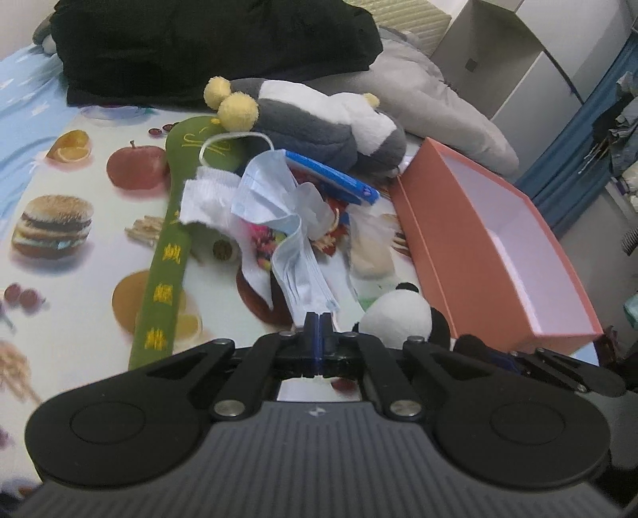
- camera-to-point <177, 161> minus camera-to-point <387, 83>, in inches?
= -11.2
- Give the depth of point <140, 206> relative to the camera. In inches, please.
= 10.7
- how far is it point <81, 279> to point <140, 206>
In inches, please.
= 4.1
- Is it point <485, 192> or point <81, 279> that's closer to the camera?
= point <81, 279>
